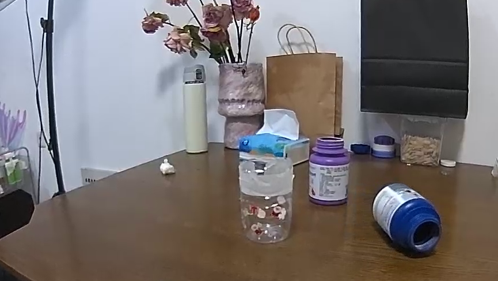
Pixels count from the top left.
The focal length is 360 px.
Prompt: Would a person carrying the purple bottle @ x=327, y=178 over to the blue bottle @ x=409, y=220 have to move it toward the right or the left side of the photo?
Response: right

Prompt: Which way, left or right, should the cup be dragged across the image to reach the blue bottle @ x=409, y=220?
Response: right

Prompt: Is the blue bottle @ x=409, y=220 more than 10 centimeters wide? True or false?
Response: false

